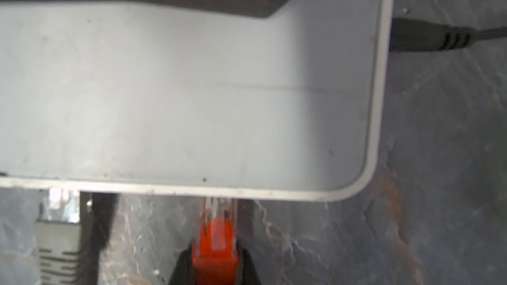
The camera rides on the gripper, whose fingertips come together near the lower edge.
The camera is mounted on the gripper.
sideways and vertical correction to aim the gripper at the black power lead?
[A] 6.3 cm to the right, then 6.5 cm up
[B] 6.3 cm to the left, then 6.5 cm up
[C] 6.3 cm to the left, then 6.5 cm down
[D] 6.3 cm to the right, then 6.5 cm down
A
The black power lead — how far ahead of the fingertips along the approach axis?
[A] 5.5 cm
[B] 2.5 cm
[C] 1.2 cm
B
